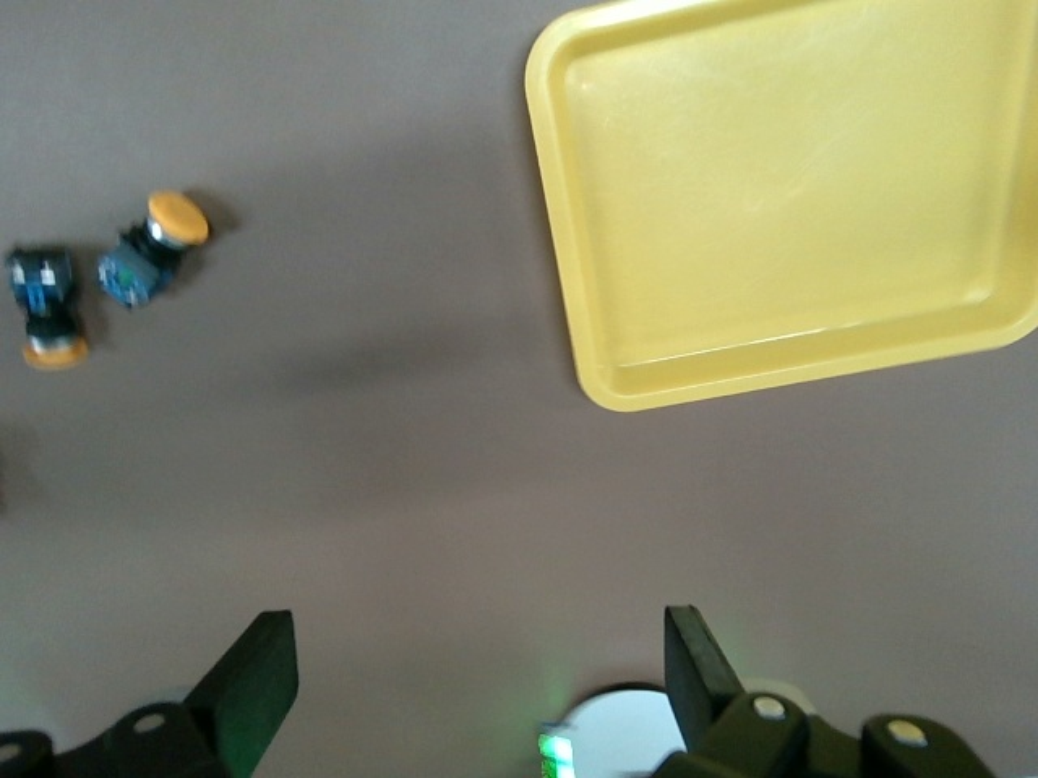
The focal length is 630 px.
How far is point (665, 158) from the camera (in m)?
0.410
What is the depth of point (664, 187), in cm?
41.9
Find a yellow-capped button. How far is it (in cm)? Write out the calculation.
Pixel: (174, 211)
Edges: (162, 233), (193, 202)
Size in pixels = √((193 - 162)² + (233 - 202)²) = 44 px
Real size ≈ 3.0 cm
Distance from the camera = focal length × real size / size in pixels = 630 × 3.0 / 44 = 43.0 cm
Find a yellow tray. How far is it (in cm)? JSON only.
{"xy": [790, 185], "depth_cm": 41.7}
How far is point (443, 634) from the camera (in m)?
0.616
